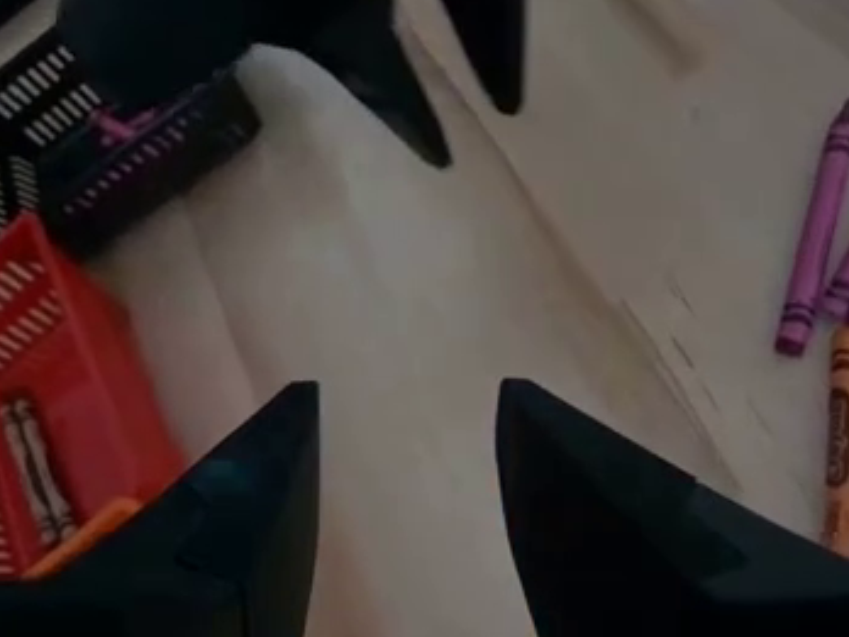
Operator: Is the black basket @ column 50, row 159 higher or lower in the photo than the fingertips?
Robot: Higher.
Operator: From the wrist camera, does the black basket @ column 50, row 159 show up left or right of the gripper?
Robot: Left.
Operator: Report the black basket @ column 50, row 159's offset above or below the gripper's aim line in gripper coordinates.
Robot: Down: 4.2 cm.
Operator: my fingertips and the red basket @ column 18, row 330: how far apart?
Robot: 32.1 cm.
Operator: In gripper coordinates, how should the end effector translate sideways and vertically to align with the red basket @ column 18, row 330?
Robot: Left: 16.4 cm, down: 10.6 cm.
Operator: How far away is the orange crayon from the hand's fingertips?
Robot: 19.2 cm.
